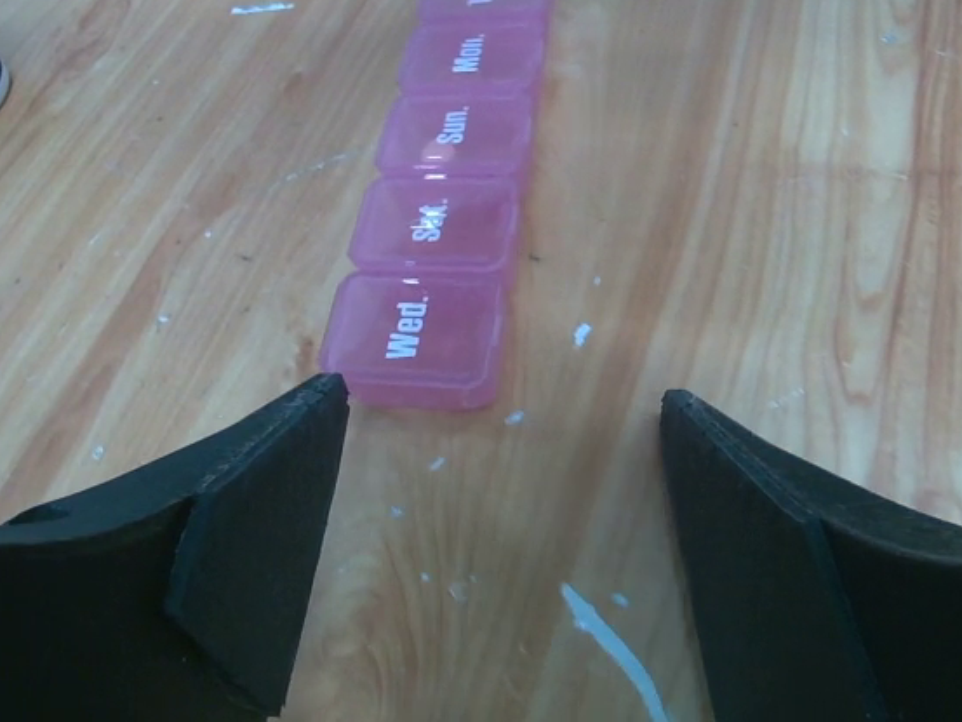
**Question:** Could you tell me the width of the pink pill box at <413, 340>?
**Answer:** About 0.030 m, judging by the image.

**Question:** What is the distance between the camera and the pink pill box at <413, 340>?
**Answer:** I'd estimate 0.151 m.

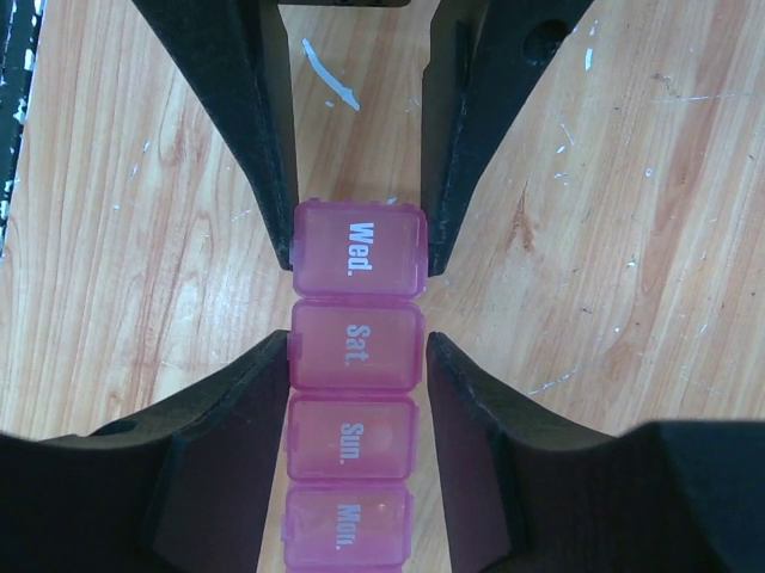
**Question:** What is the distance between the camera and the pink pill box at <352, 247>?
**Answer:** I'd estimate 0.133 m.

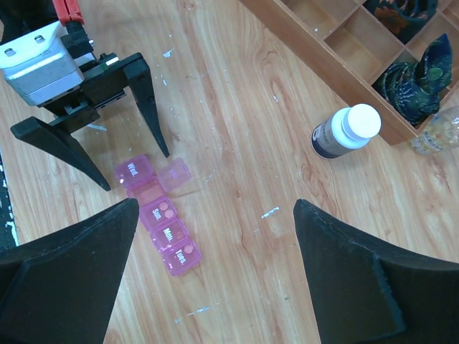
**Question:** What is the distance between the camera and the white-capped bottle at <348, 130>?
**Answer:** I'd estimate 0.304 m.

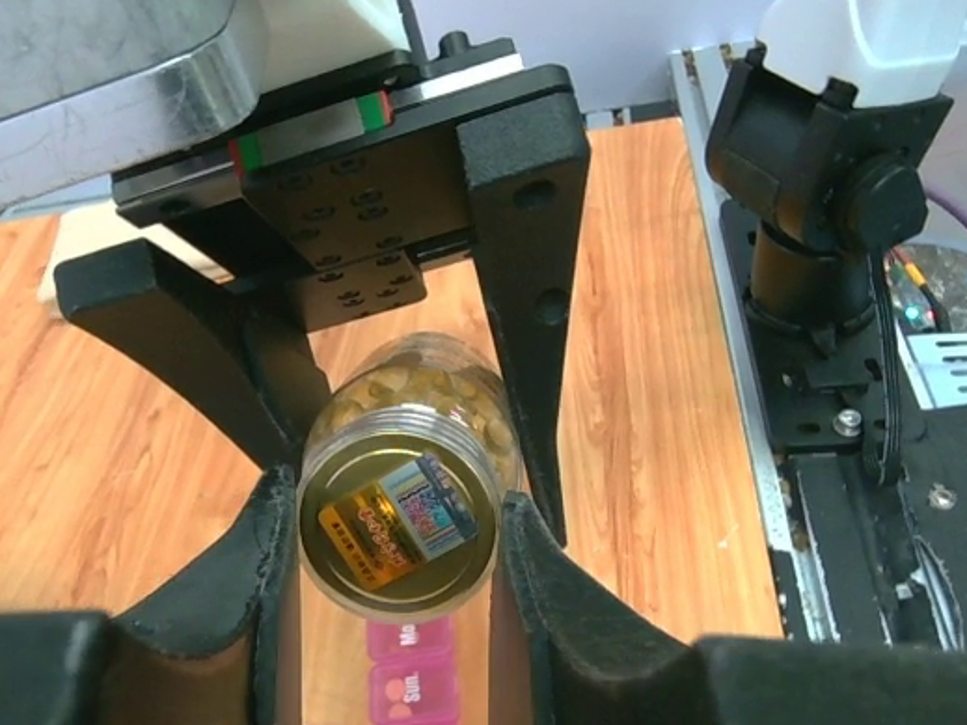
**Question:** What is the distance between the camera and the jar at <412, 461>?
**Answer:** I'd estimate 0.134 m.

